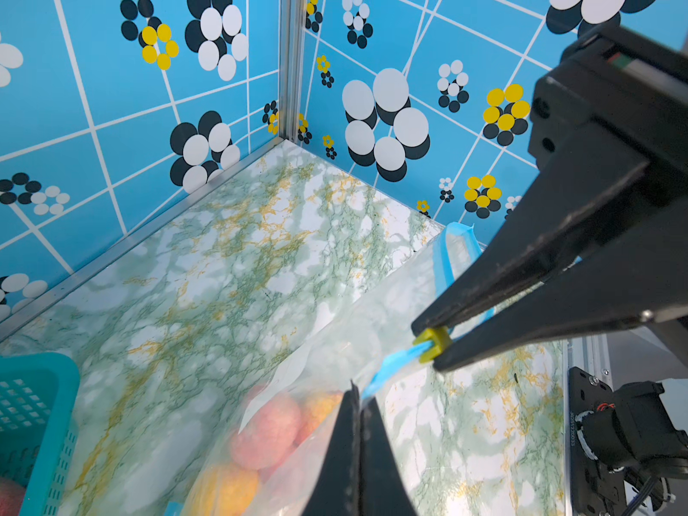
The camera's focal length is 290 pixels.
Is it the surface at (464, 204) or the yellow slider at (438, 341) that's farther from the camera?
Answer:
The surface at (464, 204) is deeper.
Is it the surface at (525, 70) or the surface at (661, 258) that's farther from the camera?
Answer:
The surface at (525, 70) is deeper.
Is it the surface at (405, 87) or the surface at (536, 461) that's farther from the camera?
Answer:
The surface at (405, 87) is deeper.
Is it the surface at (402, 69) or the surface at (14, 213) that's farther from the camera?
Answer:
The surface at (402, 69) is deeper.
